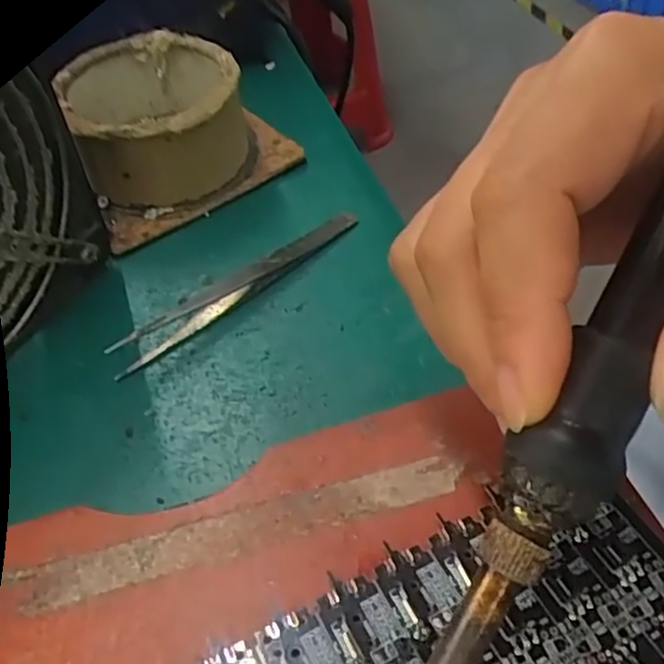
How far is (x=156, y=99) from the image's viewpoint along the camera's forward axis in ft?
1.18

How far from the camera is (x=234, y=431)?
243 mm

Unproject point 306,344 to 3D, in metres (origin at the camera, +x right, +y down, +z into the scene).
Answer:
(-0.010, 0.005, 0.267)

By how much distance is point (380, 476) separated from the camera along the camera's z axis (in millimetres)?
186

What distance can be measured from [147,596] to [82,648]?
18mm

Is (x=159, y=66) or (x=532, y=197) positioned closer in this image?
(x=532, y=197)

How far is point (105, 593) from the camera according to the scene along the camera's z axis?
16.8 cm

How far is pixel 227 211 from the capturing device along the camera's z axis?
324 mm

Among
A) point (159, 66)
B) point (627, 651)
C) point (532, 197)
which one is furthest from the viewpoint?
point (159, 66)

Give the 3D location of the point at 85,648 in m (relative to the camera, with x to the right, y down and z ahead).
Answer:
(-0.058, 0.075, 0.159)

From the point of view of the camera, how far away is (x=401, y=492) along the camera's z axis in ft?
0.60

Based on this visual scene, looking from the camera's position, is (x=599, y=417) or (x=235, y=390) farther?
(x=235, y=390)

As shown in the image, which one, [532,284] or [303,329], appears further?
[303,329]

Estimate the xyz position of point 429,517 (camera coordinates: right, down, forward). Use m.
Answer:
(0.026, 0.048, 0.176)

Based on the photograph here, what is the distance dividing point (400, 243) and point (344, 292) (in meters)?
0.12

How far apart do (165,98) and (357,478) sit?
0.852 feet

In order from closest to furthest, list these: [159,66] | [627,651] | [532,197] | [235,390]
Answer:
[532,197], [627,651], [235,390], [159,66]

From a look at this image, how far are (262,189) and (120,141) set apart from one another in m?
0.07

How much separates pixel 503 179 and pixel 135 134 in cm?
20.8

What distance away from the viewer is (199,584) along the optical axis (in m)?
0.17

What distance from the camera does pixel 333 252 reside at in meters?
0.30

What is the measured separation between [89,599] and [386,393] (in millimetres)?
126

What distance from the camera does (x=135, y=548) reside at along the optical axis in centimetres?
17.5
